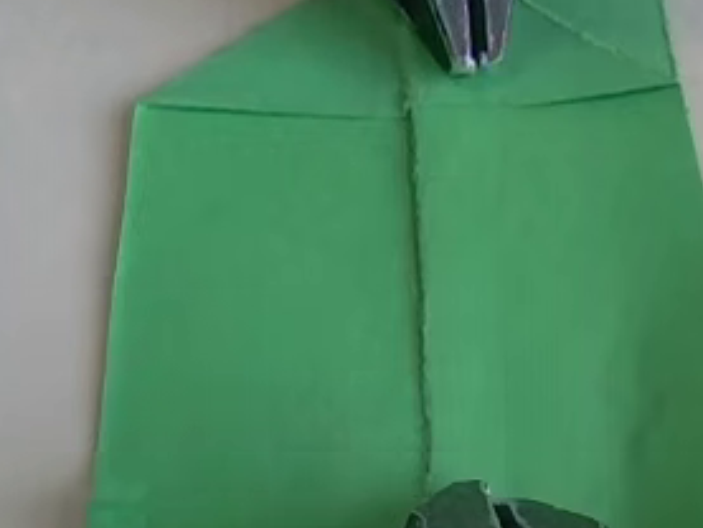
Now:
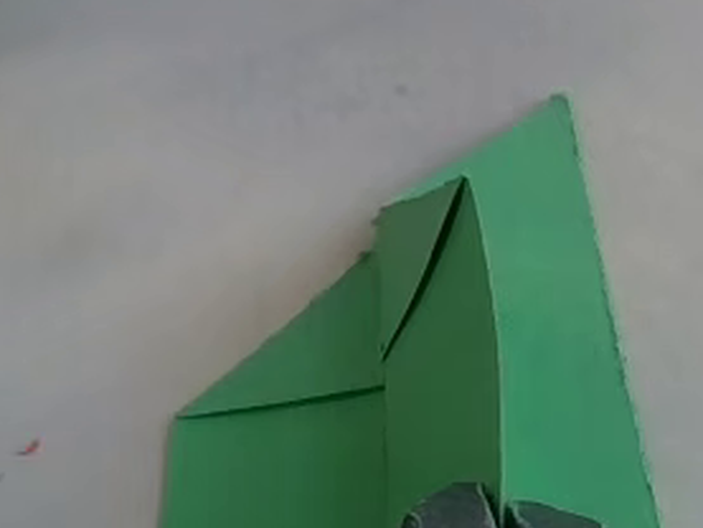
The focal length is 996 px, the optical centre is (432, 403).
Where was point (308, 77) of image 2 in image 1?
out of view
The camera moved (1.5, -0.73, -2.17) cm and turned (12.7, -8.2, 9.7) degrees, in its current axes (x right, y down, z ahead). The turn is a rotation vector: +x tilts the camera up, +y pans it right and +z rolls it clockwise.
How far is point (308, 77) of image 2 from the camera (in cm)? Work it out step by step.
In image 1: out of view, so can't triangulate
Estimated depth: about 20.5 cm
